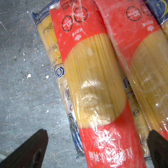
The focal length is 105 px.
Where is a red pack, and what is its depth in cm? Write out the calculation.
Position in the image: (96, 78)
Edge pixels: (68, 88), (121, 75)
Apparent span = √((121 - 68)² + (88 - 75)²) = 55 px
True span ≈ 8.0 cm
Depth = focal length · true span / apparent span = 105 · 8.0 / 55 = 15.3 cm
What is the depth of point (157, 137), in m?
0.081
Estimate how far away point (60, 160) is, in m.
0.224
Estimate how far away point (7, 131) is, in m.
0.268
